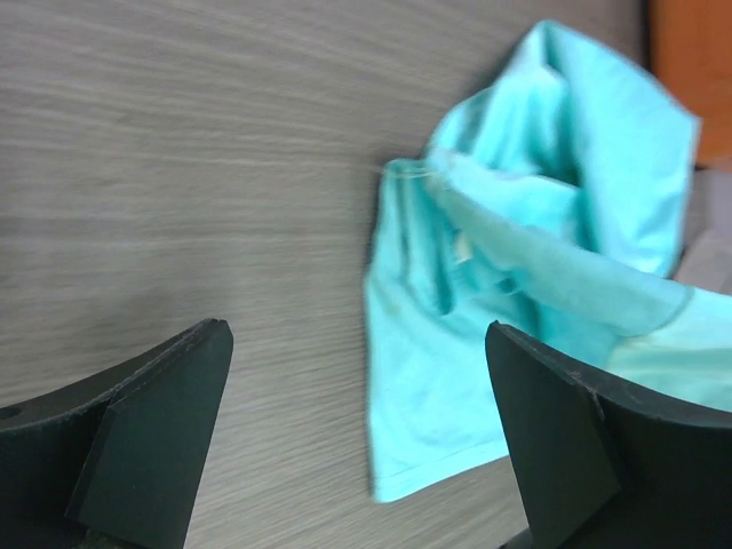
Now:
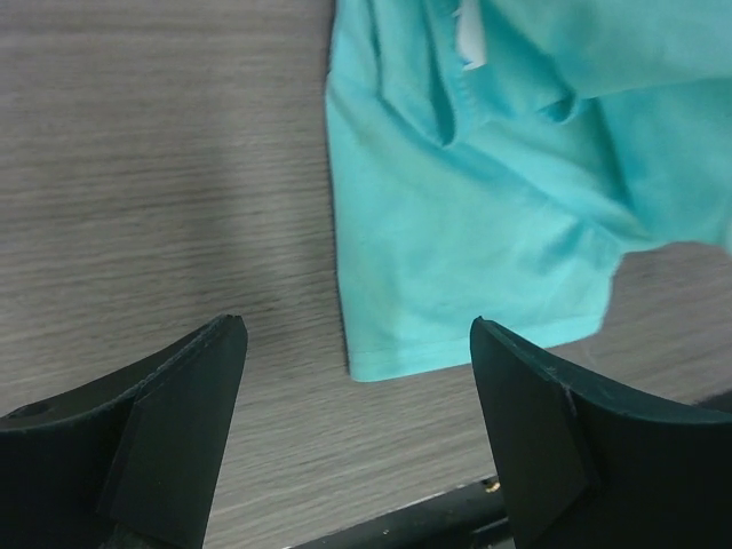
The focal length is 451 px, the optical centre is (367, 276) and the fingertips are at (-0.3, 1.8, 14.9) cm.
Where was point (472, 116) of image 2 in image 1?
[463, 295]
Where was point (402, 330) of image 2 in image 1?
[407, 454]
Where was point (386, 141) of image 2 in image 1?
[404, 312]
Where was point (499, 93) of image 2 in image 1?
[475, 277]
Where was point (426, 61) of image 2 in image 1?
[435, 258]
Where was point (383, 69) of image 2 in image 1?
[409, 262]
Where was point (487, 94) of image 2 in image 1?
[470, 279]
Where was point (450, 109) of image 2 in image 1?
[449, 290]
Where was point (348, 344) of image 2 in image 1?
[371, 471]
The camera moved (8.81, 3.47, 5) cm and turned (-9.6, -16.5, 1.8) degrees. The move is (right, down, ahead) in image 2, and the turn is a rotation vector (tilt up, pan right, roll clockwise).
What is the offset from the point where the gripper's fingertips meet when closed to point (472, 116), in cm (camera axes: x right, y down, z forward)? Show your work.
In image 1: (463, 295)
Lens distortion: small
Without the rotation = (463, 295) rotated by (9.6, 16.5, -1.8) degrees = (613, 211)
Shift in x = 613 - 472 = 141 px
Pixels from centre = 613 - 367 = 246 px
Depth = (focal length * move right - pixels from centre * move ahead) / shift = (451 * 8.81 - 246 * 5) / 141 = (3973.31 - 1230) / 141 = 2743.31 / 141 = 19.5 cm
Right of the camera = (x - centre x) * depth / focal length = (472 - 367) * 19.5 / 451 = 4.5 cm
Down from the camera = (y - centre y) * depth / focal length = (116 - 276) * 19.5 / 451 = -6.9 cm
Offset = (right, down, depth) - fingertips = (4.5, -6.9, 19.5) - (-0.3, 1.8, 14.9) = (4.8, -8.7, 4.6) cm
Between the fingers? no
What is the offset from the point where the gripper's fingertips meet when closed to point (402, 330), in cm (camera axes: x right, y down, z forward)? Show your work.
In image 1: (407, 454)
Lens distortion: small
Without the rotation = (407, 454) rotated by (9.6, 16.5, -1.8) degrees = (544, 377)
Shift in x = 544 - 402 = 142 px
Pixels from centre = 544 - 367 = 177 px
Depth = (focal length * move right - pixels from centre * move ahead) / shift = (451 * 8.81 - 177 * 5) / 142 = (3973.31 - 885) / 142 = 3088.31 / 142 = 21.7 cm
Right of the camera = (x - centre x) * depth / focal length = (402 - 367) * 21.7 / 451 = 1.7 cm
Down from the camera = (y - centre y) * depth / focal length = (330 - 276) * 21.7 / 451 = 2.6 cm
Offset = (right, down, depth) - fingertips = (1.7, 2.6, 21.7) - (-0.3, 1.8, 14.9) = (2.0, 0.8, 6.8) cm
Between the fingers? no
